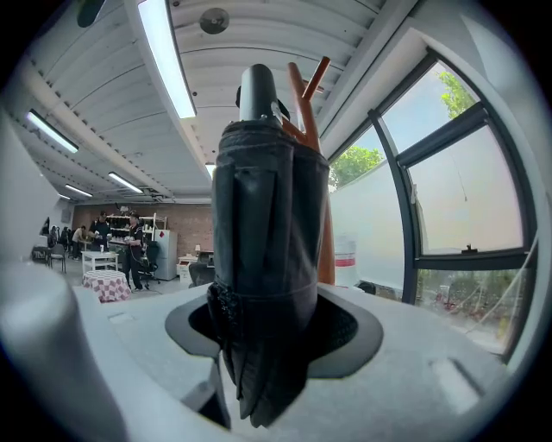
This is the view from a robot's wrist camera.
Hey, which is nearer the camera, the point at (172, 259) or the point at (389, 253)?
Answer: the point at (389, 253)
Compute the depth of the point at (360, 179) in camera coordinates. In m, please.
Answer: 1.37 m
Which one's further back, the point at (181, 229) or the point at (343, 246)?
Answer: the point at (181, 229)
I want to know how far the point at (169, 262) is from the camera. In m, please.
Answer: 3.15 m
